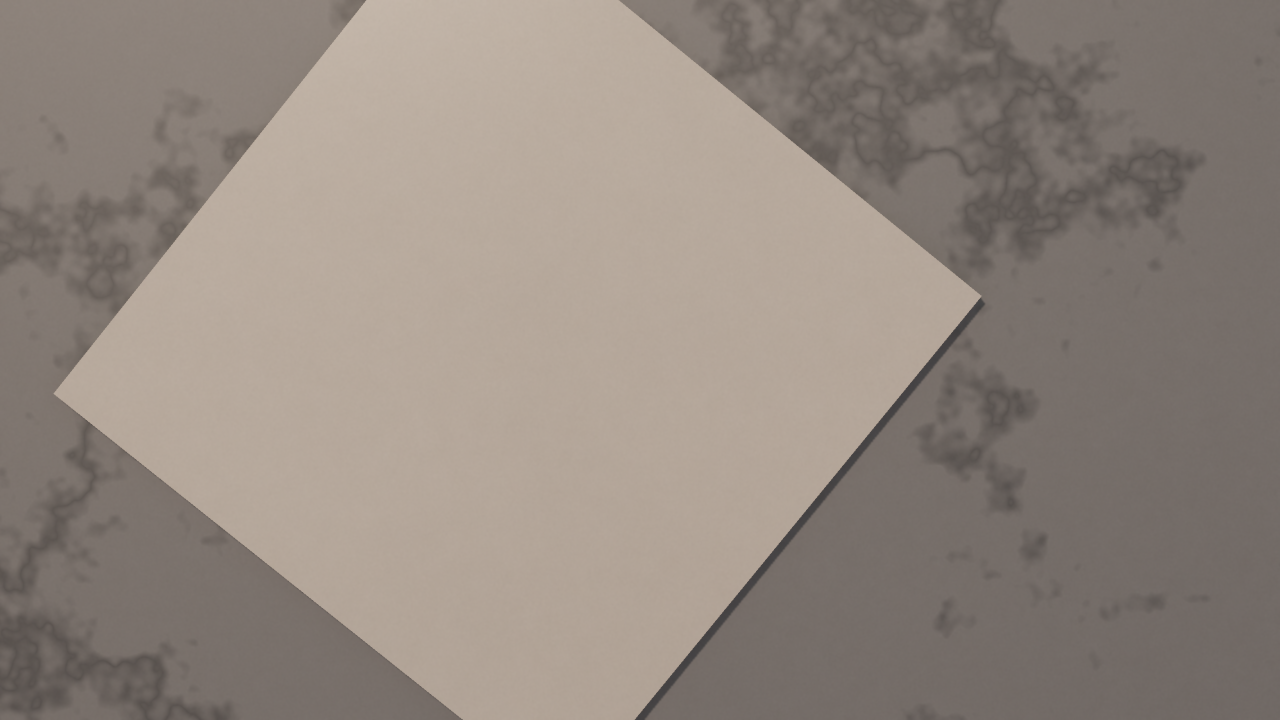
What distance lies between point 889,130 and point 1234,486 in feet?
0.272

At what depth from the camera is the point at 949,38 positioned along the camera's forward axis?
0.395 meters

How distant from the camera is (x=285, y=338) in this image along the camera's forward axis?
0.395m

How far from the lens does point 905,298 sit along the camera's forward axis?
1.294ft

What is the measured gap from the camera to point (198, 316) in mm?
395

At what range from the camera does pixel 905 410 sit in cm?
39.9

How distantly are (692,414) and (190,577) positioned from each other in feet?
0.291

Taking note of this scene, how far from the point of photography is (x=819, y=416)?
1.298 ft

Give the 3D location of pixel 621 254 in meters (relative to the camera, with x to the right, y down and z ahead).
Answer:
(-0.003, -0.017, 0.394)

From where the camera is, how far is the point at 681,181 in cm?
39.3

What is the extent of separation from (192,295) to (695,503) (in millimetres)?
90

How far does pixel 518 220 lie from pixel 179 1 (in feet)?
0.219

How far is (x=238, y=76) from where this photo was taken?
0.395 meters

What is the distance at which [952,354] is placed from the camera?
39.8 centimetres

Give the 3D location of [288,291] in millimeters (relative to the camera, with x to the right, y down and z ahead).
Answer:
(-58, -11, 394)

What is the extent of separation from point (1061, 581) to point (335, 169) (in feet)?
0.456

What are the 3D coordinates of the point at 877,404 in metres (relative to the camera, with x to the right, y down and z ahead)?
(0.039, 0.007, 0.396)

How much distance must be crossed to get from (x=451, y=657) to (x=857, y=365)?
0.083 metres
